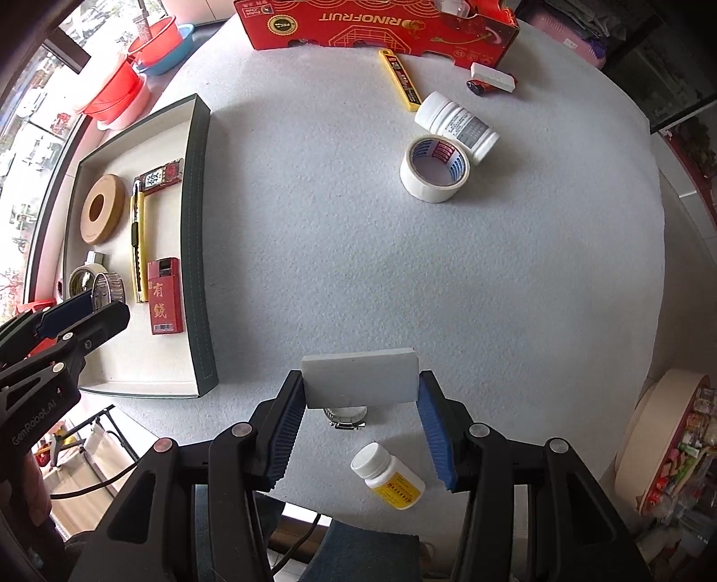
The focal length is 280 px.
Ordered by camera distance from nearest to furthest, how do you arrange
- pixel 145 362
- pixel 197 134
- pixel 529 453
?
pixel 529 453
pixel 197 134
pixel 145 362

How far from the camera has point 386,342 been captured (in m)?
0.217

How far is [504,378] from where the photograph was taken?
21.9cm

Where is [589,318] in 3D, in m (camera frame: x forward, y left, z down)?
(0.220, -0.241, 0.013)

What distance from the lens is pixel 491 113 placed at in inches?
8.43

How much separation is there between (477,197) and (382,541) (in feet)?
1.189

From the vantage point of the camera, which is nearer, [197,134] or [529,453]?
[529,453]

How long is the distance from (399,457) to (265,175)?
27.7 centimetres

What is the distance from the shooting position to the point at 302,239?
21.5cm

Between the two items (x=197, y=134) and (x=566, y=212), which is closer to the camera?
(x=197, y=134)

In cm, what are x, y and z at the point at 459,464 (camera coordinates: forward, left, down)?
(6.3, -2.7, 4.3)

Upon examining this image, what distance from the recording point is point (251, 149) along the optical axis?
213 mm

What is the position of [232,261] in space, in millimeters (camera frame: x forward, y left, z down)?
(215, 109, -38)

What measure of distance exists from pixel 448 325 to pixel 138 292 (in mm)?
285

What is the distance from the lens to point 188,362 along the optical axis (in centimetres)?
21.3

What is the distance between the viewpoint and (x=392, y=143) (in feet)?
0.704

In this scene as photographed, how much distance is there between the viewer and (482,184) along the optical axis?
21.6 cm

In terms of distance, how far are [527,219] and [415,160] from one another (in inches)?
4.63

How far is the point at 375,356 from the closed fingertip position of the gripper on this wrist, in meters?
0.024

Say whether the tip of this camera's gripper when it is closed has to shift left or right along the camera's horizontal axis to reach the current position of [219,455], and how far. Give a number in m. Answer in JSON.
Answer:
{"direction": "left", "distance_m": 0.039}

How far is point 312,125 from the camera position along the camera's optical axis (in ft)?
0.700

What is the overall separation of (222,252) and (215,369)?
10.2 centimetres

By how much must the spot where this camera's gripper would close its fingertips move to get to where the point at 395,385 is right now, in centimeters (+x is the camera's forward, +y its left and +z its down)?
(-1.8, -1.3, -0.3)

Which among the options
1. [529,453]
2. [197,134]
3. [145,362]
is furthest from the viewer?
[145,362]

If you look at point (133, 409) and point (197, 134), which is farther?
point (133, 409)

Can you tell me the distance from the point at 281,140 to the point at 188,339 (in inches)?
7.45

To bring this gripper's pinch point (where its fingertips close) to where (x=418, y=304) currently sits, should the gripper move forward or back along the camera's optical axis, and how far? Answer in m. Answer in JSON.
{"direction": "forward", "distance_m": 0.088}
